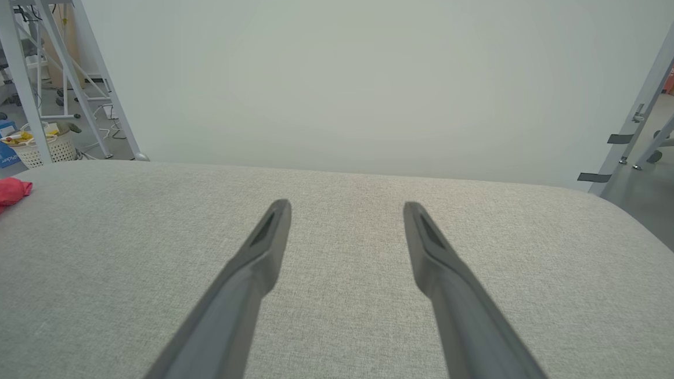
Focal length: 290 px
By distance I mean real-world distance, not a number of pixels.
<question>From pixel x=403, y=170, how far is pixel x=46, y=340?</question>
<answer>644 mm.</answer>
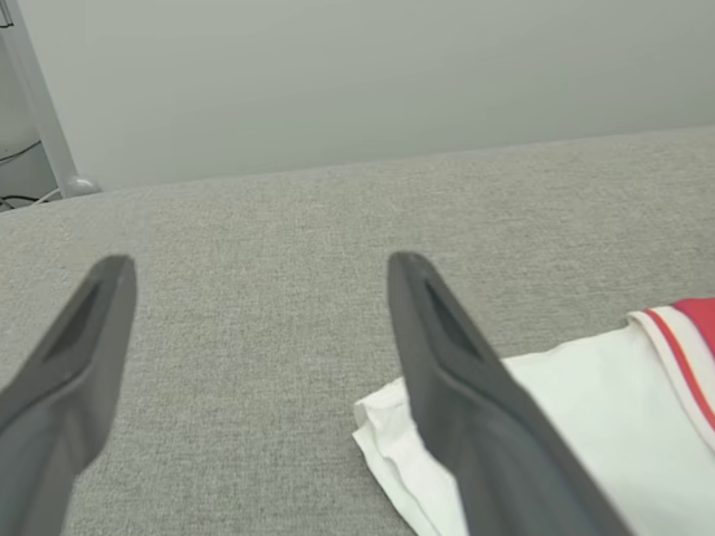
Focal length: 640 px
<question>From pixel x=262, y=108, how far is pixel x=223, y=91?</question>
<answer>44 mm.</answer>
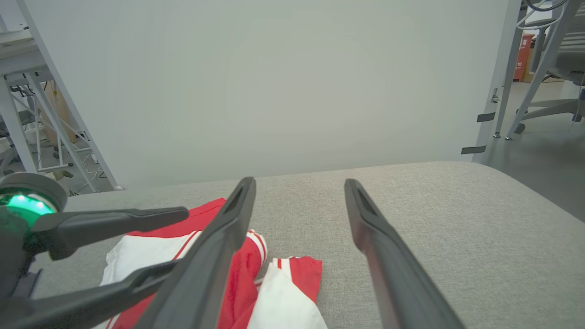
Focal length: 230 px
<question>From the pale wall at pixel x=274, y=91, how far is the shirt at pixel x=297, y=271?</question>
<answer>491 mm.</answer>
